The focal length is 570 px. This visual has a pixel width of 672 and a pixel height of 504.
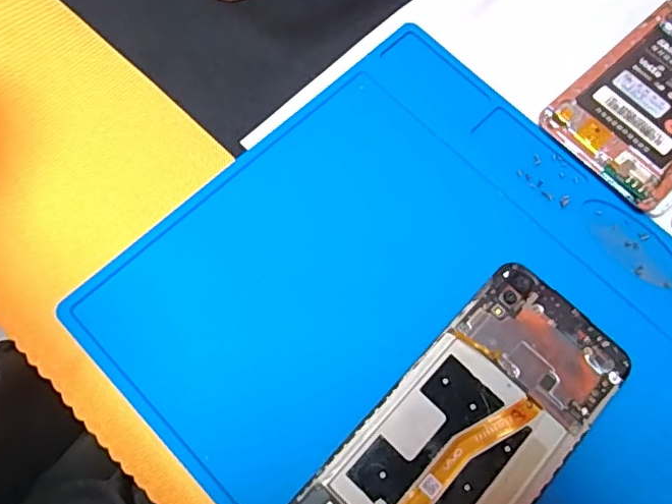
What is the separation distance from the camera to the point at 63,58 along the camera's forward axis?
303mm

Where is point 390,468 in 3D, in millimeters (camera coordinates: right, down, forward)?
(22, 88, 235)

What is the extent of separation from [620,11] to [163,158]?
0.272 meters

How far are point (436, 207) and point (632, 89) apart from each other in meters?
0.121

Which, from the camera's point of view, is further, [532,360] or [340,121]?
[340,121]

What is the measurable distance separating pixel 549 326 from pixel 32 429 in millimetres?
429

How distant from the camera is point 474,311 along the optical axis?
0.254 metres

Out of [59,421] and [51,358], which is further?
[59,421]

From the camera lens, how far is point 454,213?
0.280 metres

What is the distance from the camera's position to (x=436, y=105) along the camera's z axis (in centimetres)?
29.3

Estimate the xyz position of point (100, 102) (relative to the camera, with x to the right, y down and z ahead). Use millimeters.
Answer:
(-119, -76, 295)

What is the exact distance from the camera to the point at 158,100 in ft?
0.969

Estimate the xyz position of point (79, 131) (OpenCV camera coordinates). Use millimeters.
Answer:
(-127, -60, 290)

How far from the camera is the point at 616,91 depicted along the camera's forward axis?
0.944 feet

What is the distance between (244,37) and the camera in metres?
0.307

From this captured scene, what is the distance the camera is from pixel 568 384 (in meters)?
0.243

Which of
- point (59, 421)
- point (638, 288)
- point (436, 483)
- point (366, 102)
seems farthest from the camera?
point (59, 421)

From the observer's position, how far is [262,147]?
11.20 inches

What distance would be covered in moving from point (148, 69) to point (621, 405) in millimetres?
281

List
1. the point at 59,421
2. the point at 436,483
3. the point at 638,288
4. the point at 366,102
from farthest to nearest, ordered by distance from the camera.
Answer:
the point at 59,421 → the point at 366,102 → the point at 638,288 → the point at 436,483

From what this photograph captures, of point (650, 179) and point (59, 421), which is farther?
point (59, 421)

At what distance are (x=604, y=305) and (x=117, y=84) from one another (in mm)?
264

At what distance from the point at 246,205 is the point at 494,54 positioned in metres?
0.162
